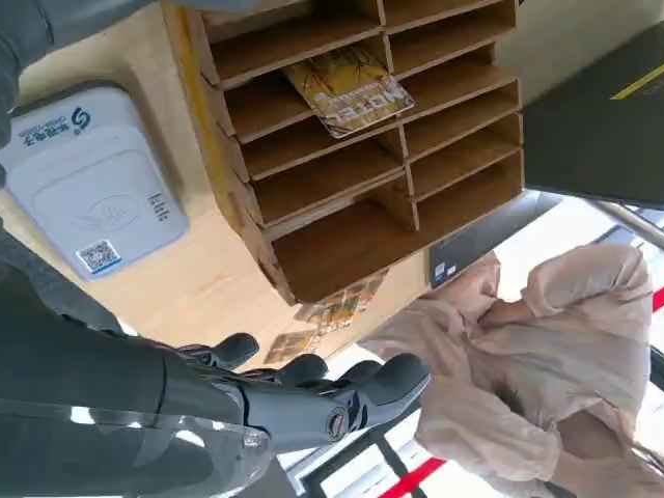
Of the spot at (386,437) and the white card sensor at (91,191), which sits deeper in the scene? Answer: the spot at (386,437)
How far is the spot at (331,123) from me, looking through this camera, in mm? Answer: 238 mm
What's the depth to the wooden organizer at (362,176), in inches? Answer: 11.0 in
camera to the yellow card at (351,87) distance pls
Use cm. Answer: 25.1 cm
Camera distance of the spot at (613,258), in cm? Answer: 91.9 cm
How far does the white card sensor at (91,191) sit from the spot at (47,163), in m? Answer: 0.030 m
